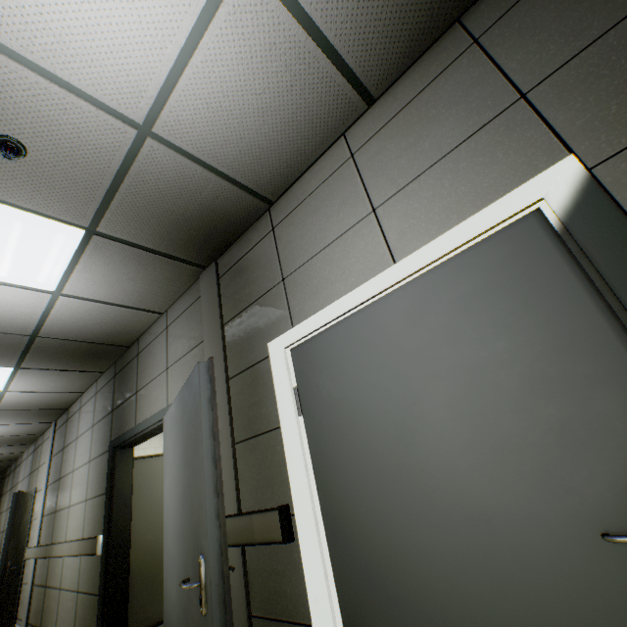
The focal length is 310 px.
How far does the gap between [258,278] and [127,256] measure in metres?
1.20

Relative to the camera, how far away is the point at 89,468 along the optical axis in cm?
440

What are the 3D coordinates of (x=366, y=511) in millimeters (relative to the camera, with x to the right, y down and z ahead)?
(255, 949, 1500)

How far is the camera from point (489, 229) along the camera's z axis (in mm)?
1370

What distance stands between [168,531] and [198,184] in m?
2.55

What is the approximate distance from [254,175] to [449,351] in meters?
1.79

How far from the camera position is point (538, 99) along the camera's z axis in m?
1.35

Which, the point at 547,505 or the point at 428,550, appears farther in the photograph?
the point at 428,550

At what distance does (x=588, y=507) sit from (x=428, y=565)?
0.64 m

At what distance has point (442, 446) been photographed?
1.33 metres

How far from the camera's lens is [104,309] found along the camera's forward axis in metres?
3.32

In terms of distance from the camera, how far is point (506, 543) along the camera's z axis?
1.12 meters

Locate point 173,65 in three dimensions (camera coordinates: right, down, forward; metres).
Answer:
(-0.72, -1.27, 1.61)

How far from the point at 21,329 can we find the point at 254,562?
11.0 ft

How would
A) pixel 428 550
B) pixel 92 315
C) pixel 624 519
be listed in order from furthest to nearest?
pixel 92 315
pixel 428 550
pixel 624 519

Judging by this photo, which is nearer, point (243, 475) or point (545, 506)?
point (545, 506)

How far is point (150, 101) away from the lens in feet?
5.64

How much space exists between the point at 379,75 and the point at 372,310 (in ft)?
4.57

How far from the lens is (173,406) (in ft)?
8.16

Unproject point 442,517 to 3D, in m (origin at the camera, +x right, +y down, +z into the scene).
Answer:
(0.52, 0.83, 1.28)

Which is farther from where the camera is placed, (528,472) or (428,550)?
(428,550)

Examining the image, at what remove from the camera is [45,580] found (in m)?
4.79

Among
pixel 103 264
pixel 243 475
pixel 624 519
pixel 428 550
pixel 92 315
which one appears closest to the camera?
pixel 624 519
